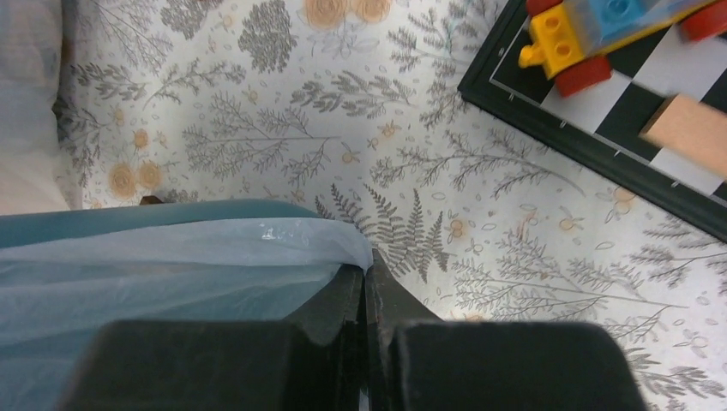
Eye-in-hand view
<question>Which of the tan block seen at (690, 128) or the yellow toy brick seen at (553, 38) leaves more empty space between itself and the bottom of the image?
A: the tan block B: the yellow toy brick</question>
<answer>B: the yellow toy brick</answer>
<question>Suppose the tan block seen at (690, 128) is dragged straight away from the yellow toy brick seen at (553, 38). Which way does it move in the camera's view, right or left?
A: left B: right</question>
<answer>B: right</answer>
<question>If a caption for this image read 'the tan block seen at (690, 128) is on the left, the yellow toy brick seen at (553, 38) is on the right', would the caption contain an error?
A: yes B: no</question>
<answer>A: yes</answer>
